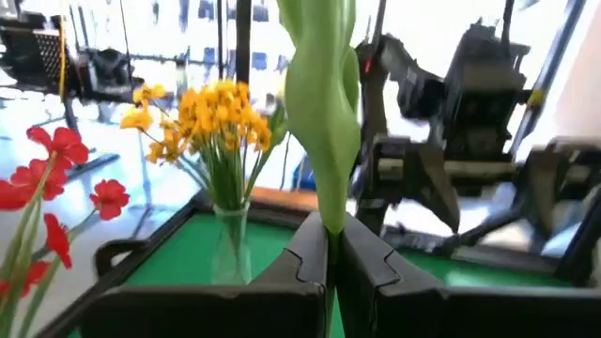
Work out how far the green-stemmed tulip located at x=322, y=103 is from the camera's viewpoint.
The camera is 8.1 centimeters from the green-stemmed tulip located at x=322, y=103.

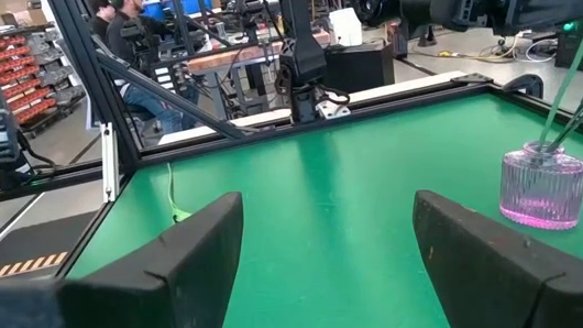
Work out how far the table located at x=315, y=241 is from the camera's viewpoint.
The camera is 41.3 centimeters from the table located at x=315, y=241.

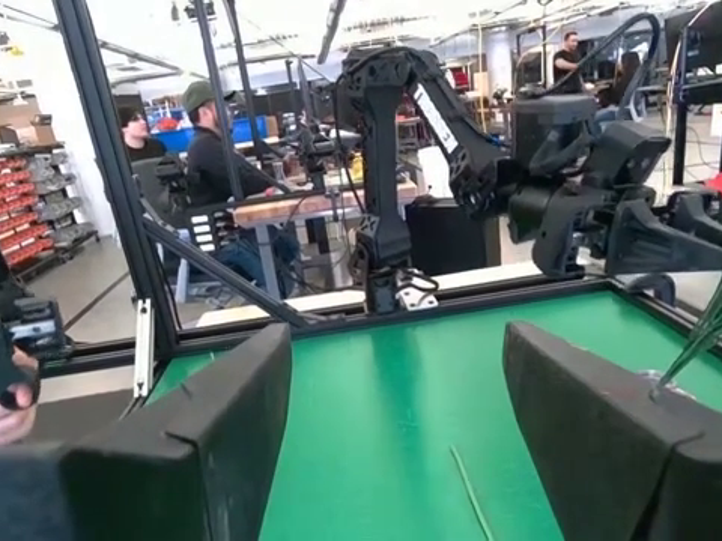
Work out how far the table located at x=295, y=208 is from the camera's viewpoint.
The camera is 199.5 centimeters from the table located at x=295, y=208.

